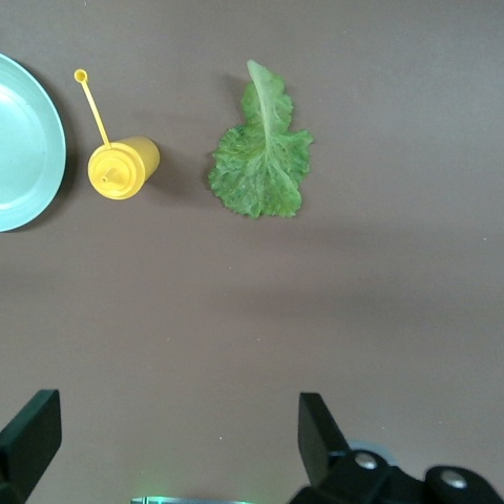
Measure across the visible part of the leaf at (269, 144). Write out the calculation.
Real size ≈ 13.8 cm
Edge pixels: (243, 214), (288, 97)
Size in the image = √((288 - 243)² + (214 - 97)²) = 125 px
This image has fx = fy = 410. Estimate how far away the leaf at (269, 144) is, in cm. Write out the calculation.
Distance = focal length · real size / size in the image = 410 · 13.8 / 125 = 45.3 cm
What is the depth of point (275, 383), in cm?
56.5
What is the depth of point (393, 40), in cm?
43.6
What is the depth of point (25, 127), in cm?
45.0
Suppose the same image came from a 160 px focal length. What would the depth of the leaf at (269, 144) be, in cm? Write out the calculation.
Distance = focal length · real size / size in the image = 160 · 13.8 / 125 = 17.7 cm
